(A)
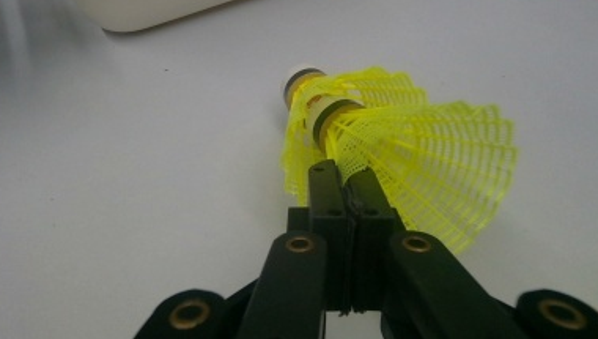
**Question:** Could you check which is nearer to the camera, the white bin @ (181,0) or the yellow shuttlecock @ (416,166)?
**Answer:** The yellow shuttlecock

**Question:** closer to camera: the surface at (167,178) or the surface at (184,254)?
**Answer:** The surface at (184,254)

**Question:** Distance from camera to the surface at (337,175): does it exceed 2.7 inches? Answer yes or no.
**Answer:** Yes

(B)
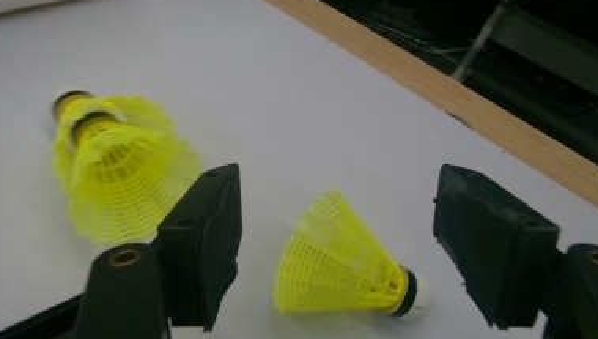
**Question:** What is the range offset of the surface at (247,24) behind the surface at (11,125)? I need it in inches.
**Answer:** About 4.8 inches

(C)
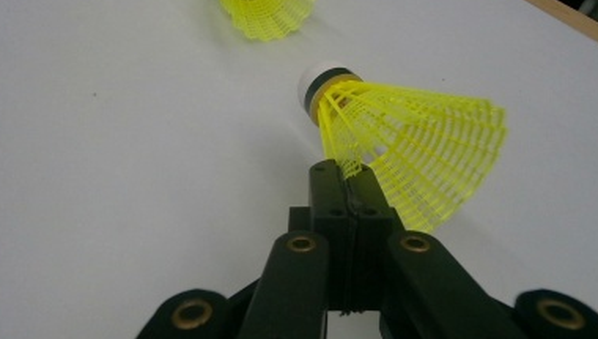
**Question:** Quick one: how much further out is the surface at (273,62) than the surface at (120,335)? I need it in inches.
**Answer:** About 3.6 inches

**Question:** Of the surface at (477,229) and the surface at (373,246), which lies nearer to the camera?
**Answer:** The surface at (373,246)

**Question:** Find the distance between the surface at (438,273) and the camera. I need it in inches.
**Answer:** About 2.4 inches

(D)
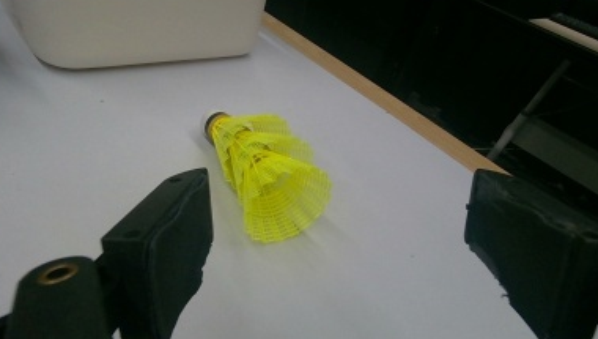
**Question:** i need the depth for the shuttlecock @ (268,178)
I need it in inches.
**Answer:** About 8.7 inches

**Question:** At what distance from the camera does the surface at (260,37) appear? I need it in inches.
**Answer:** About 20.3 inches

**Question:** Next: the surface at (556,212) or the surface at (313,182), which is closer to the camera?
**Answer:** The surface at (556,212)

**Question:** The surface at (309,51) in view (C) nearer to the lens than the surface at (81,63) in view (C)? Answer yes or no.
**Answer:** No

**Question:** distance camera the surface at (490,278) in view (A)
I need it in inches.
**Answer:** About 5.1 inches

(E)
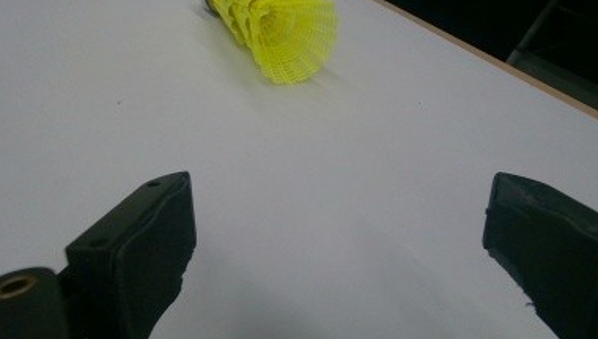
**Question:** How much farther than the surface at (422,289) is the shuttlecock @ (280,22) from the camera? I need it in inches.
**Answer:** About 3.7 inches

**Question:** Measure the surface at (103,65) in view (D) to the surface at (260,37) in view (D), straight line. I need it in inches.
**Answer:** About 9.6 inches

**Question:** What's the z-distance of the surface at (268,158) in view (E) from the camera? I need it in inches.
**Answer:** About 7.3 inches

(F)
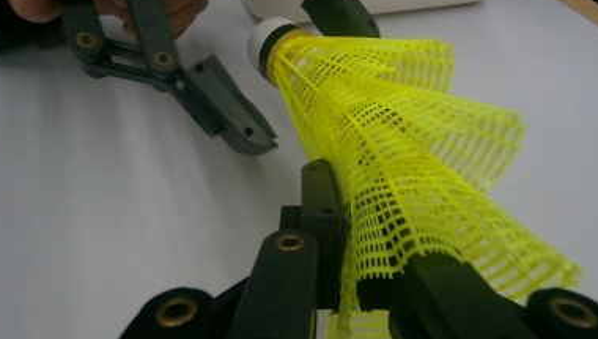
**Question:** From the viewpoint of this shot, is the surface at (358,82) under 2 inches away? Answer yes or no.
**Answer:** No

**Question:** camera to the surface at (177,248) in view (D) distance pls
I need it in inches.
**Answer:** About 3.0 inches

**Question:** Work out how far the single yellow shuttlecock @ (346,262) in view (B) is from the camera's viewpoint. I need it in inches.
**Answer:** About 6.4 inches

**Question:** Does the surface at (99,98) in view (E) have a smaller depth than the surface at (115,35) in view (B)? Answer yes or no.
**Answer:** Yes

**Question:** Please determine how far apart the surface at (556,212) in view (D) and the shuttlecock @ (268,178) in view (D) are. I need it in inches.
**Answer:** About 6.6 inches

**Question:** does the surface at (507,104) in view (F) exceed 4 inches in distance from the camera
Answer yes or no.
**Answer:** Yes

